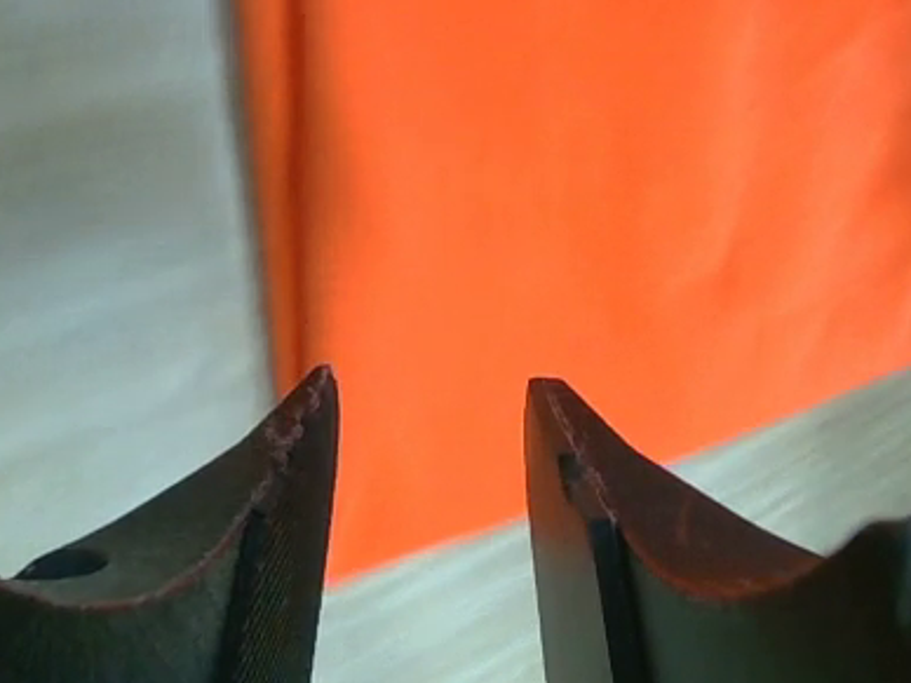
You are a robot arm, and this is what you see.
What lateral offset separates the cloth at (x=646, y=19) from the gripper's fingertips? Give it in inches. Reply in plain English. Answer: Relative to the jaws, the side-to-side position of the cloth is 1.9 inches right.
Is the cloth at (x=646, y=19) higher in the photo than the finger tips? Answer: Yes.
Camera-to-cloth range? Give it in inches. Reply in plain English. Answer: The z-distance from the camera to the cloth is 8.6 inches.
